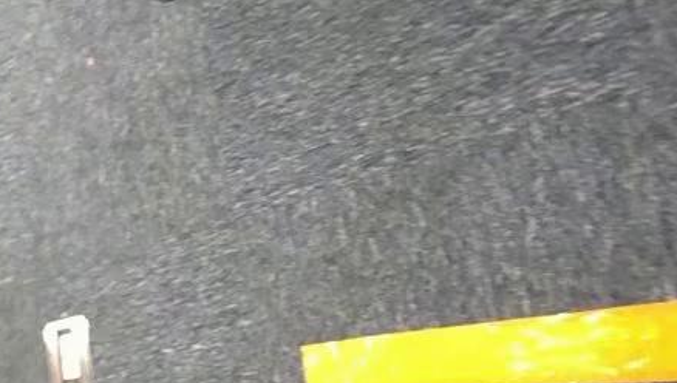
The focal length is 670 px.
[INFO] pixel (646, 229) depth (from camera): 51.6cm
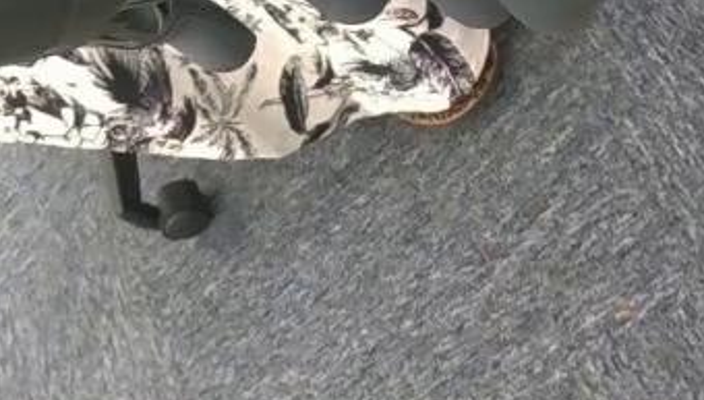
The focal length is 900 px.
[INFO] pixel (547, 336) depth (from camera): 60.9cm
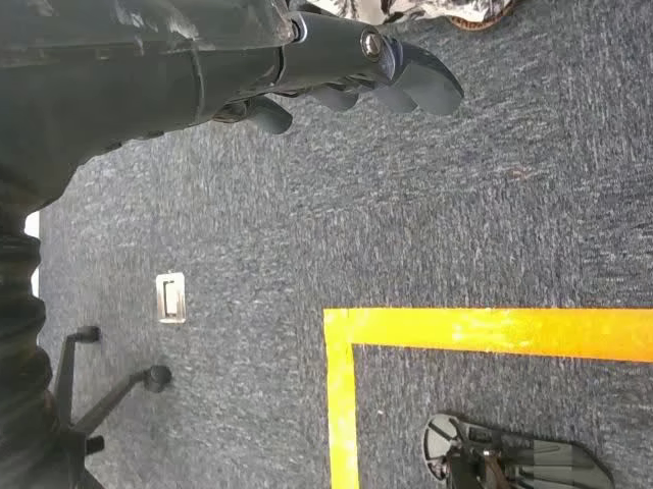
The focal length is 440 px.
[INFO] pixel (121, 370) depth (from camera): 117.8cm
